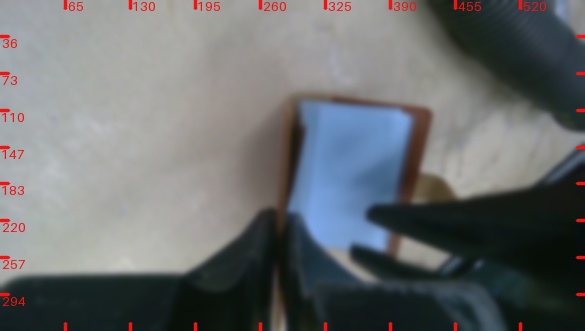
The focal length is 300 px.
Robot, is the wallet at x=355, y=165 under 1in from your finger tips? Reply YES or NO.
NO
